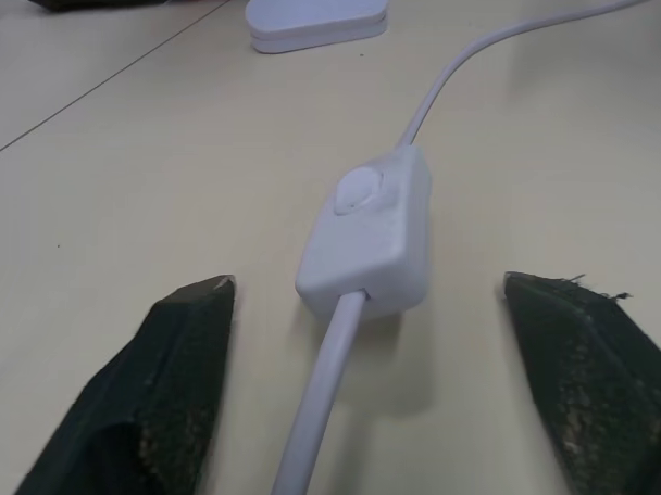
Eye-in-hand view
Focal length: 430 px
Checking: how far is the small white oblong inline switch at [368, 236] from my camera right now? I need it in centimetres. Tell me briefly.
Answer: 8.6 cm from the camera.
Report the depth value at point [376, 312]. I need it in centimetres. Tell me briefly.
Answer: About 8.5 cm from the camera.
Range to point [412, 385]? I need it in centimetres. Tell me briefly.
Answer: It's about 9.2 cm away.
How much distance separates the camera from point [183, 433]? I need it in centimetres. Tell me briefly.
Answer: That's 7.1 cm.
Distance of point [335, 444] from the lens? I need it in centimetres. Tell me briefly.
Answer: It's about 8.6 cm away.
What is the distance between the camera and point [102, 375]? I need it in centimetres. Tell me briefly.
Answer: Its depth is about 6.4 cm.
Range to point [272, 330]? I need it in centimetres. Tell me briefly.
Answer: It's 10.4 cm away.
